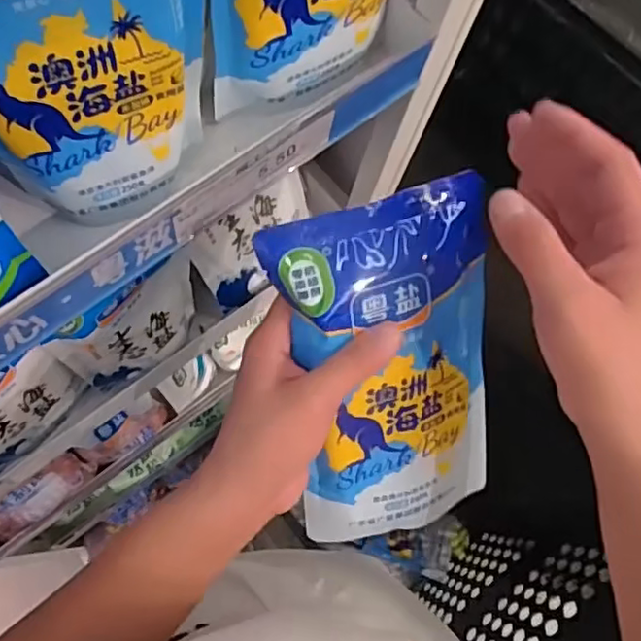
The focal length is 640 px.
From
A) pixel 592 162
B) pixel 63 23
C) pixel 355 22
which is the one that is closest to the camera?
pixel 63 23

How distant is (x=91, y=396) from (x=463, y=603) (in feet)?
2.386

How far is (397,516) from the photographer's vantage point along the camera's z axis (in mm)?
370

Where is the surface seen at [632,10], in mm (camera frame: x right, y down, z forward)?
(250, -255, 556)

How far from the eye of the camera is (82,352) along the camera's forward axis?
0.410m

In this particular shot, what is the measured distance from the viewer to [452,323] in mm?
334

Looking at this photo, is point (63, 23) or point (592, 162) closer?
point (63, 23)

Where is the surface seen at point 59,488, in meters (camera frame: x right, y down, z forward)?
(-0.273, 0.174, 0.636)

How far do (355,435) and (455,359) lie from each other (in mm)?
67

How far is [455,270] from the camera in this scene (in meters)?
0.322

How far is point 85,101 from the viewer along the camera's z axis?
24.9 cm

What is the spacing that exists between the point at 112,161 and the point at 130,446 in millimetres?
442

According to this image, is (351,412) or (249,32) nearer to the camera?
(249,32)

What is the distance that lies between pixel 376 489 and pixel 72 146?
23.6 centimetres

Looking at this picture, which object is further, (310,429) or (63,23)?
(310,429)

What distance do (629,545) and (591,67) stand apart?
1.252 feet

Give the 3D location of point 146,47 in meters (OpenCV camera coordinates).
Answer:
(-0.069, -0.108, 0.241)

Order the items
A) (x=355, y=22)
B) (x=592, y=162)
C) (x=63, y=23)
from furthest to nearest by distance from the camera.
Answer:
(x=355, y=22) → (x=592, y=162) → (x=63, y=23)

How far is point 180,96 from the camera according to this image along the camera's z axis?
27.4 centimetres

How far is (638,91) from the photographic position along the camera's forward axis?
1.705ft

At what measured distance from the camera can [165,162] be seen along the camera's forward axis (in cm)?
30.3

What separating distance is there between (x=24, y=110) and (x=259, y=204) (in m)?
0.256

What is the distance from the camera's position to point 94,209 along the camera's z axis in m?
0.305
